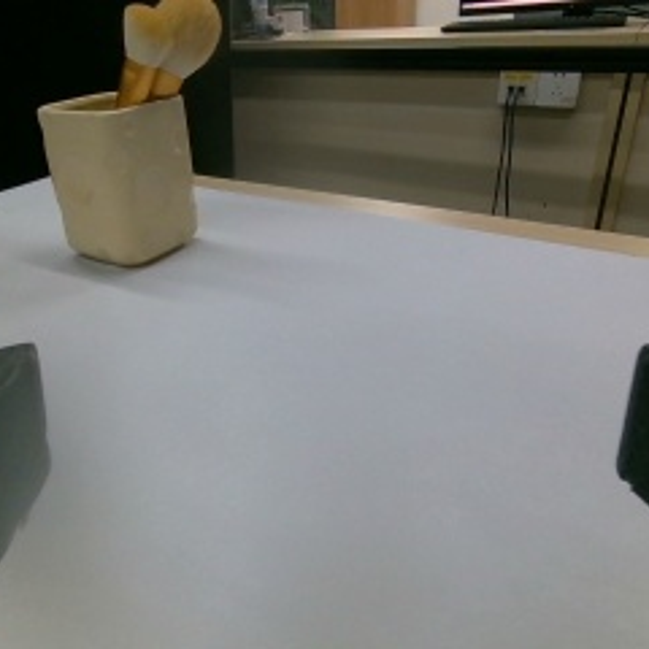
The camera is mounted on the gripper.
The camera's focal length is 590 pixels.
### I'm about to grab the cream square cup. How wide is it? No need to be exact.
9 cm

